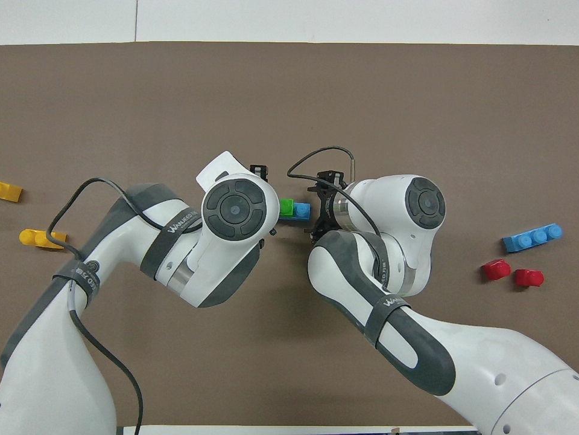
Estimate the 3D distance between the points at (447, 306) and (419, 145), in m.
0.338
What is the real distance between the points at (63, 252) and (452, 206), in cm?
80.6
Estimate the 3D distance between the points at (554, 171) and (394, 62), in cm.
41.0
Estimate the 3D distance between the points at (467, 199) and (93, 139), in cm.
79.8
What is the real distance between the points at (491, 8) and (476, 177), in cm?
38.5
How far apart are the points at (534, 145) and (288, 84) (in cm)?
53.9
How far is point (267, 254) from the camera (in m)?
0.852
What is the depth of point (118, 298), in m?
0.836
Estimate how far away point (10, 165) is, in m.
0.875
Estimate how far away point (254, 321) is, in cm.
83.7
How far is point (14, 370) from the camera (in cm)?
35.8
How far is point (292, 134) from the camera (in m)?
0.880
